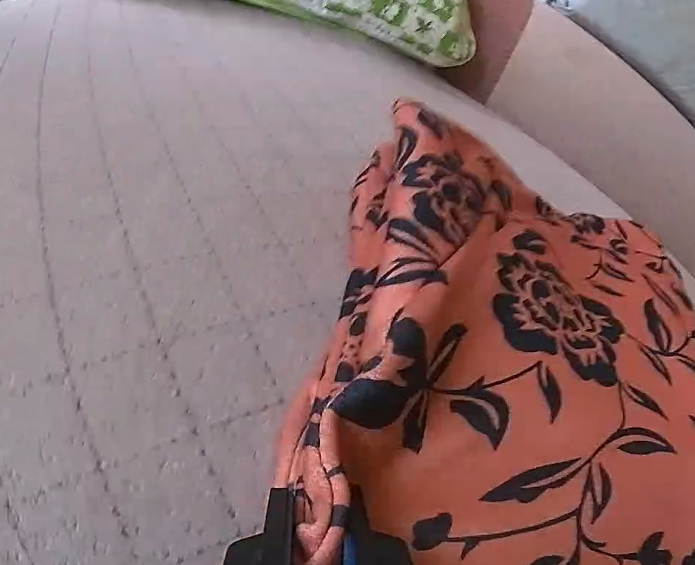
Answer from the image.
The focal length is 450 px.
The estimated depth of the surface at x=510, y=557 from the camera is 11.4 centimetres.
Of the surface at x=262, y=39 and the surface at x=688, y=264, the more remote from the camera is the surface at x=688, y=264.
The distance between the camera and the surface at x=73, y=470 comes out to 10.9 centimetres.
